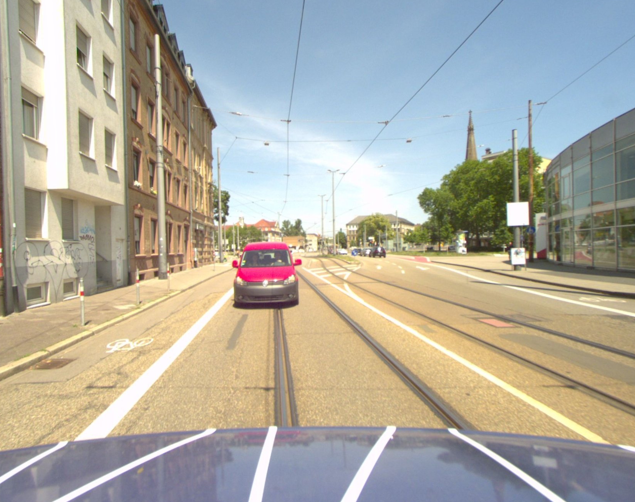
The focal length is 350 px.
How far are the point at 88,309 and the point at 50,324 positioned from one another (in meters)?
2.13

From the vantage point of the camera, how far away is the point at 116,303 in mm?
10522

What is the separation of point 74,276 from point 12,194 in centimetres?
353

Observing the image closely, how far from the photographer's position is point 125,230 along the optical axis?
1469 cm

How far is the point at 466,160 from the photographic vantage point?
8103 centimetres

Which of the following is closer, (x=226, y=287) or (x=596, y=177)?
(x=226, y=287)

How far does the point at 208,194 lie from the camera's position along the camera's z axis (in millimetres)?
33800

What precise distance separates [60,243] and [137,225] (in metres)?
6.62

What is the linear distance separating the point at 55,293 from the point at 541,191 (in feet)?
251

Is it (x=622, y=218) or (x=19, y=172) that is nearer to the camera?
(x=19, y=172)

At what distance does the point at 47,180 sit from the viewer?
9.26 metres

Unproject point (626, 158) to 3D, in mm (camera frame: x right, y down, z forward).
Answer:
(15143, -4624, 19775)

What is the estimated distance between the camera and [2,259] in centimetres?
765

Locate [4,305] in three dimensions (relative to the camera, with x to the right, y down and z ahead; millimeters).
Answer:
(-7763, 1353, 7656)

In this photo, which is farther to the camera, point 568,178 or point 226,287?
point 568,178

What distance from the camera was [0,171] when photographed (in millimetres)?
7634

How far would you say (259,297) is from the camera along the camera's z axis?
8.70 metres

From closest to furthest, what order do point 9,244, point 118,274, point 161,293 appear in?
point 9,244
point 161,293
point 118,274

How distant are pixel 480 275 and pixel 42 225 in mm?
21045

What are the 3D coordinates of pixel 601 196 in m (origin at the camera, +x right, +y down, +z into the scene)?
(14.26, -2.76, 20.11)

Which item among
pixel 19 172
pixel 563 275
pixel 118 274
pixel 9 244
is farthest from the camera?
pixel 563 275

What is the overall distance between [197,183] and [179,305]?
20.6 metres

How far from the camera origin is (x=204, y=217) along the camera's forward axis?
3235 centimetres
